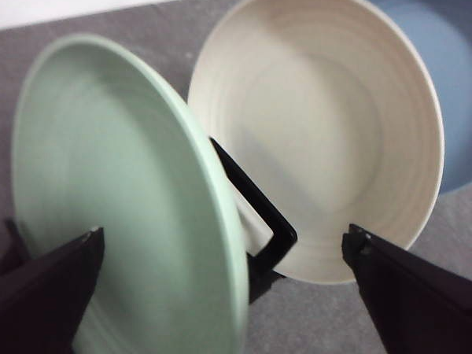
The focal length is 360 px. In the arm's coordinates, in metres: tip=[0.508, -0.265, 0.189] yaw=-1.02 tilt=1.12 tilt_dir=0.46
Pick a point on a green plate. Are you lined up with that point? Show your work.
Green plate: pixel (119, 189)
Spot straight below the gripper: (225, 238)
Gap right in the image ≈ -0.053 m
Gap up in the image ≈ 0.057 m
Image right, in the arm's axes = (cos(yaw), sin(yaw)) = (cos(-1.02), sin(-1.02)) = (0.523, -0.852)
Image up, in the arm's axes = (-sin(yaw), cos(yaw)) = (0.852, 0.523)
Move = gap right × image right + gap up × image up = -0.053 × (0.523, -0.852) + 0.057 × (0.852, 0.523) = (0.021, 0.075) m
New position = tip + move = (0.508, -0.265) + (0.021, 0.075) = (0.529, -0.190) m
Distance to move = √(0.021² + 0.075²) = 0.078 m
Lined up (within 0.02 m)? 0.078 ≥ 0.02, so no
